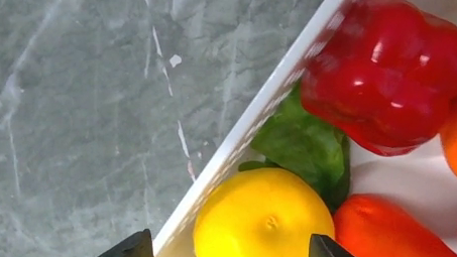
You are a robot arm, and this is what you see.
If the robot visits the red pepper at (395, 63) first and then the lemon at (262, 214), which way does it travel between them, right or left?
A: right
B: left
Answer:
B: left
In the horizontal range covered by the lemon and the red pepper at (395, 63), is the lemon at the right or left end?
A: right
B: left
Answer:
B: left
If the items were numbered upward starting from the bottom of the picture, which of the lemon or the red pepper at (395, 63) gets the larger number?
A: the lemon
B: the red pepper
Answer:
B: the red pepper
